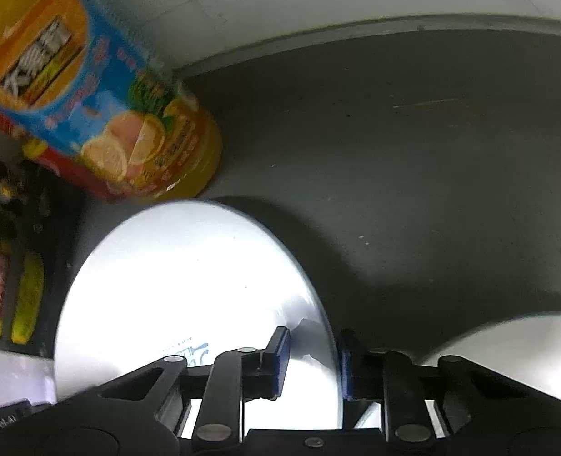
hey which is further back, the spot at pixel (106,256) or the spot at pixel (524,245) spot at pixel (106,256)
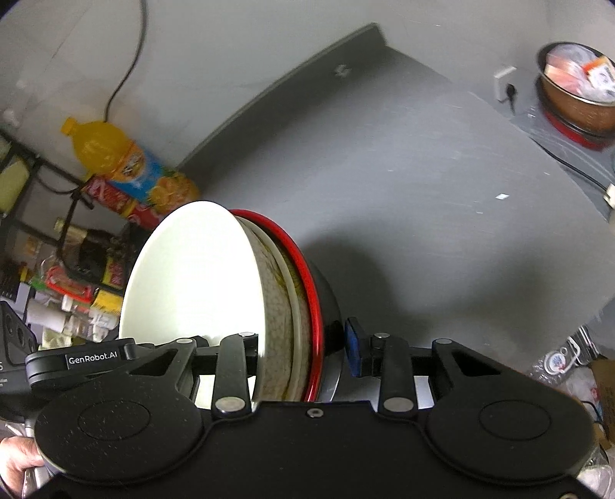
hey which is further back, the spot at pixel (254,162) or the spot at pixel (405,301) spot at pixel (254,162)
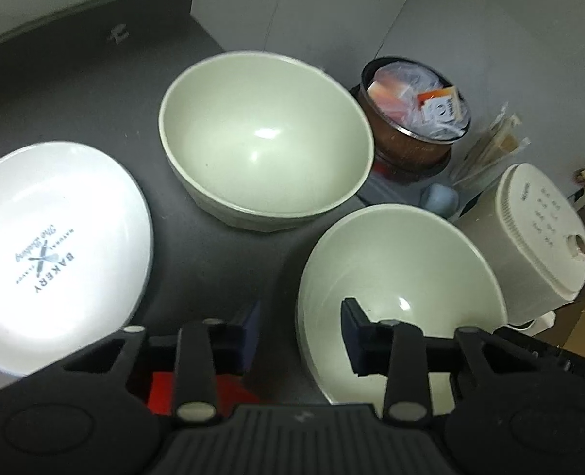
hey which is further back, the spot at pixel (533,83) or the spot at pixel (246,64) spot at pixel (533,83)
